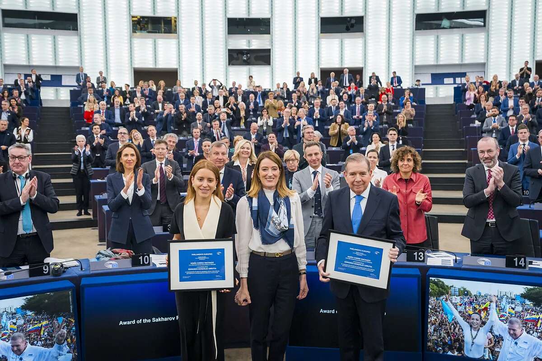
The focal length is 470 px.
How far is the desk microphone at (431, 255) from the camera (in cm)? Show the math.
Edge pixels: (406, 252), (456, 261)
True size across the line of sight ≈ 37.5 cm
Size in the image = sqrt((456 - 406)^2 + (261 - 252)^2) = 51 px
Depth = focal length * true size / size in the image = 470 * 37.5 / 51 = 345.6 cm
